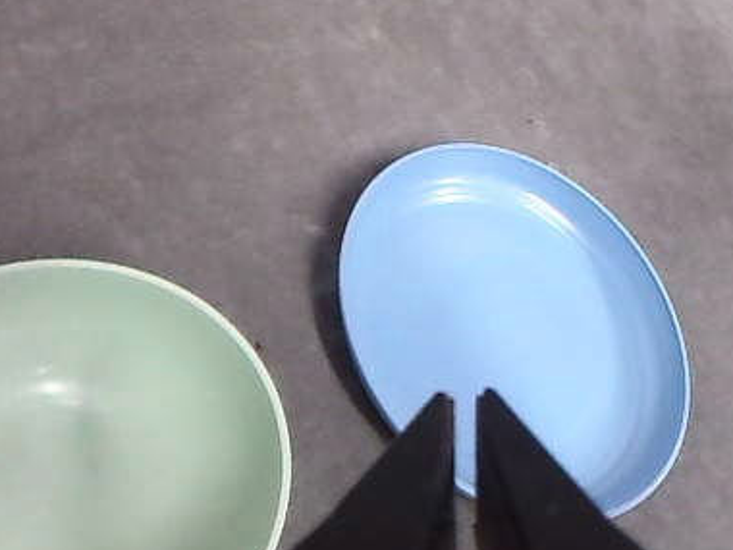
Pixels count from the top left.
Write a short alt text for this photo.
A robot gripper's dark fingers reach over a shallow blue dish, with a pale green bowl to the left on a grey surface.

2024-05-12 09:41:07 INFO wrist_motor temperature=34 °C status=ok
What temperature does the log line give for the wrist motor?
The log line gives a wrist motor temperature of 34 °C.

Say the depth of the plate at column 512, row 319. Roughly is fine. Reply in plain English.
The camera is 18 inches from the plate at column 512, row 319.

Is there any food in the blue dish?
No, the blue dish is empty.

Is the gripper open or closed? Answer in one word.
Closed

